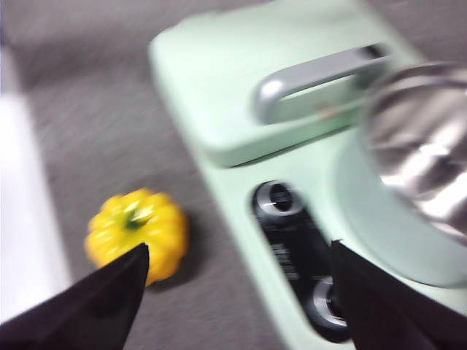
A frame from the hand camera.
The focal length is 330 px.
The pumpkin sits 170 mm from the gripper's fingertips.
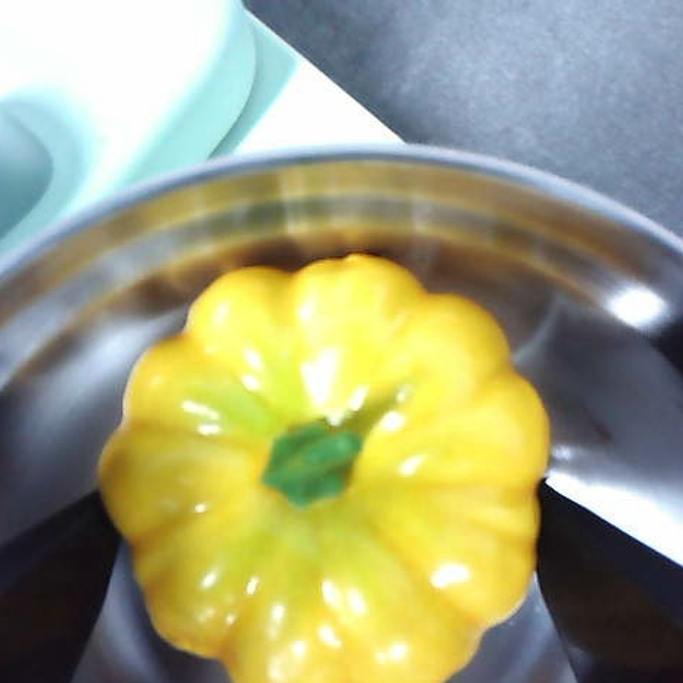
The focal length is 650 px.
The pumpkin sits 18 mm from the gripper's fingertips.
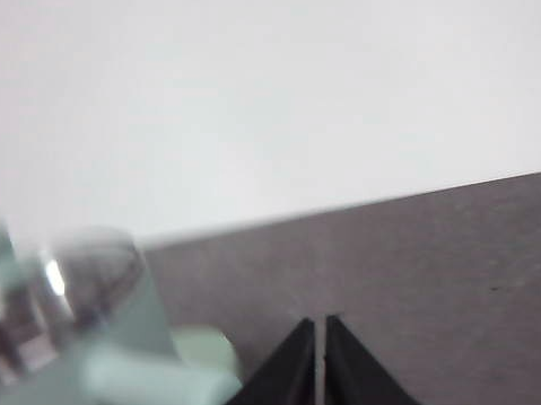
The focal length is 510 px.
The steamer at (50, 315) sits 243 mm from the gripper's fingertips.
